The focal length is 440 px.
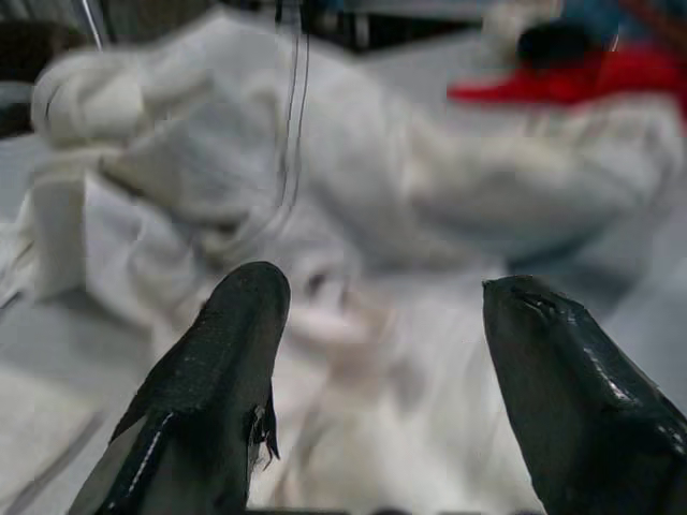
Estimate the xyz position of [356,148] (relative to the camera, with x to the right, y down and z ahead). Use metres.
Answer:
(0.005, -0.050, 0.197)

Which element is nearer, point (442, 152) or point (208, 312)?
point (208, 312)

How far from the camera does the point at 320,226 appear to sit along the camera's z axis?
193 mm

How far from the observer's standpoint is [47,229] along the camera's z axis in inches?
8.66

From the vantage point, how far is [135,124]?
0.663ft

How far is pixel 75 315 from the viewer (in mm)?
246

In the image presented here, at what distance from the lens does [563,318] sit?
74 mm

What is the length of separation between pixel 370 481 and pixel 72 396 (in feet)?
0.495

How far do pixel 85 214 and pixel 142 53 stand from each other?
0.344 feet

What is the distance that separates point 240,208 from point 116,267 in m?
0.063

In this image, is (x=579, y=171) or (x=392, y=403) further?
(x=579, y=171)

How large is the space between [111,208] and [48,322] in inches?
3.94

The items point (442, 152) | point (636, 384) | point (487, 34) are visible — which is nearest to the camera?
point (636, 384)

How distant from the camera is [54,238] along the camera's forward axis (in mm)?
220

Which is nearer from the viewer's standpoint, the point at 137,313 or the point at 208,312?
the point at 208,312

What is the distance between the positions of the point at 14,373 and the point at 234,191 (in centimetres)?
14.8

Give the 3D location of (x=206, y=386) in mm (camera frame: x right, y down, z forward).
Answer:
(-20, 18, 61)

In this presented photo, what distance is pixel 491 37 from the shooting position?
66.3cm

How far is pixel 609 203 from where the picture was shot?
9.23 inches

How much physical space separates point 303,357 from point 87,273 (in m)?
0.107

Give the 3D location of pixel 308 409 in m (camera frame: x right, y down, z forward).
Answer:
(-0.013, 0.053, 0.152)

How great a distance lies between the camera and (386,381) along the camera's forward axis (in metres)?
0.165

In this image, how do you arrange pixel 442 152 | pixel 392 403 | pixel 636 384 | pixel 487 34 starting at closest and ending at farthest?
pixel 636 384 < pixel 392 403 < pixel 442 152 < pixel 487 34
